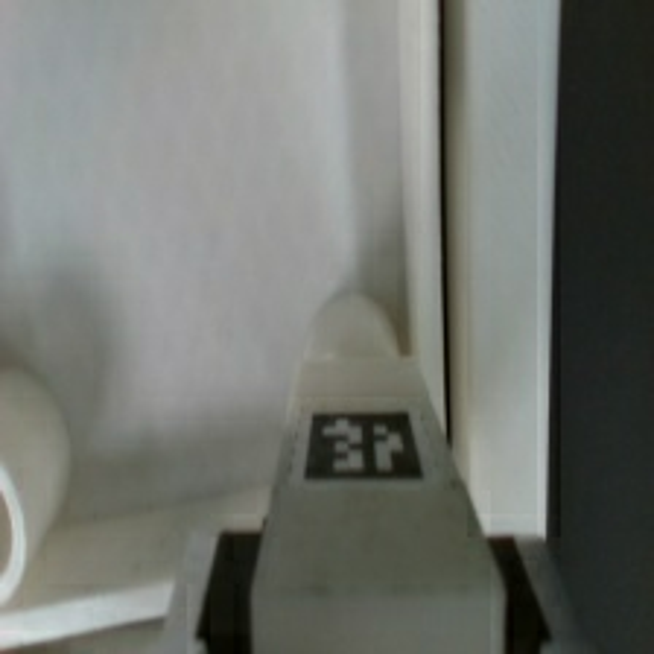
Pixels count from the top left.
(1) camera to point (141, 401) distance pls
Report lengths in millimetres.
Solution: ~152 millimetres
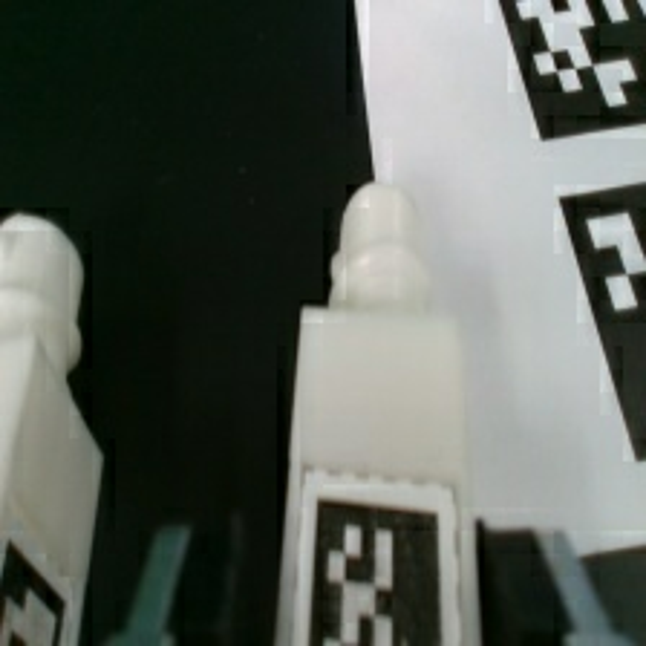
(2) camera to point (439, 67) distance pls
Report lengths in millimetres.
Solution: ~159 millimetres
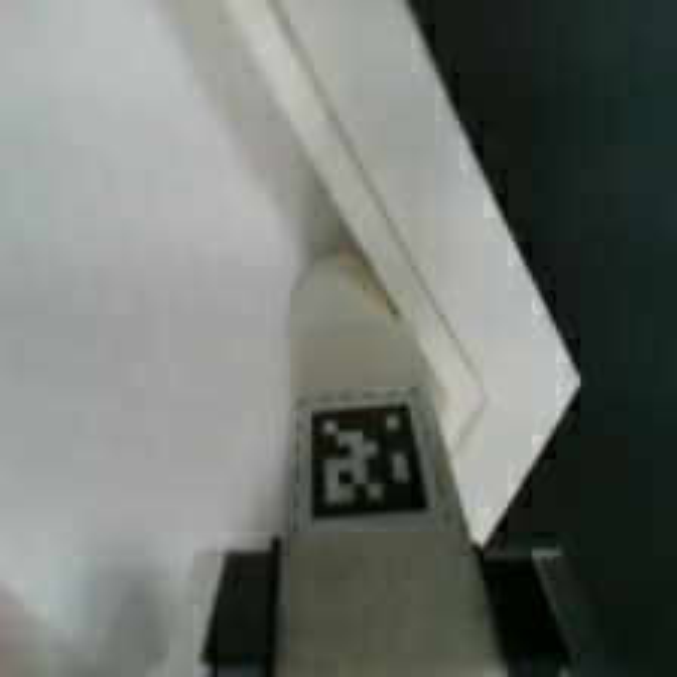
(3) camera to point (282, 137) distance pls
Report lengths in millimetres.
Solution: ~135 millimetres
